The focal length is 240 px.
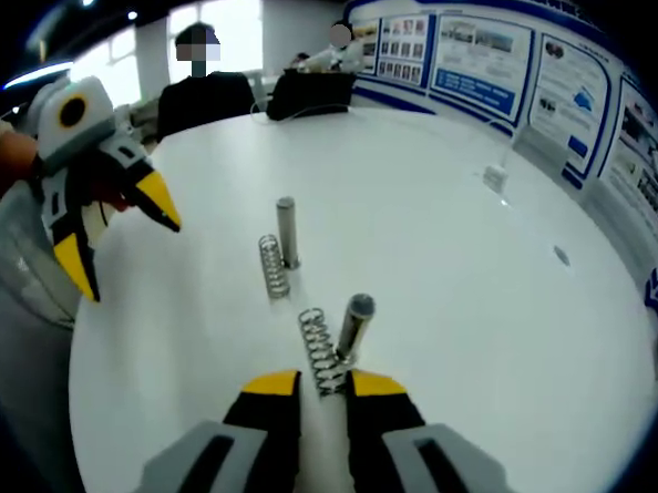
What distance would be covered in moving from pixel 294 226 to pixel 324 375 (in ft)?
0.309

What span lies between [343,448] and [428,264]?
15.4 cm

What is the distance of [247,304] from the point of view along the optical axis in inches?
5.94

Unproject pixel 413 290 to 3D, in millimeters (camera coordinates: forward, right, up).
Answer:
(167, 64, -33)

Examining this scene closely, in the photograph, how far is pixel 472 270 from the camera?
184 mm

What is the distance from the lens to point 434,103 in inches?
84.64

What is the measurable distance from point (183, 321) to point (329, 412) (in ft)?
0.377

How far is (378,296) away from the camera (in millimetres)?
162

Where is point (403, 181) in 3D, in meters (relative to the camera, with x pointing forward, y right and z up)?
(0.292, 0.100, 0.088)

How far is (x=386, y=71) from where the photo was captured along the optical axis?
2660 mm

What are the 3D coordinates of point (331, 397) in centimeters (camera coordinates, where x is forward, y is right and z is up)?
(11.0, 0.2, -8.4)

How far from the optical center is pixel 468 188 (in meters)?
0.304

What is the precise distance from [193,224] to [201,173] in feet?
0.419

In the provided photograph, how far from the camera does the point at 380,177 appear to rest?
0.293 m

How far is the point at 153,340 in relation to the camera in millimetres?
120

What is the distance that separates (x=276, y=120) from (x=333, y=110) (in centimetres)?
17.2

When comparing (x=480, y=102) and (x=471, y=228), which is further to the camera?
(x=480, y=102)

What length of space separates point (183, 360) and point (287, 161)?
283mm

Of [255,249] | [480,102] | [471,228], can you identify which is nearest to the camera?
[255,249]

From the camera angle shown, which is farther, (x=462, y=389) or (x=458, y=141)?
(x=458, y=141)

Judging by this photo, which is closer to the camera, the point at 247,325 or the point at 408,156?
the point at 247,325

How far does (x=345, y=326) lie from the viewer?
9.9 cm

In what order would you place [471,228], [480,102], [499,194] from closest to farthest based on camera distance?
[471,228] → [499,194] → [480,102]
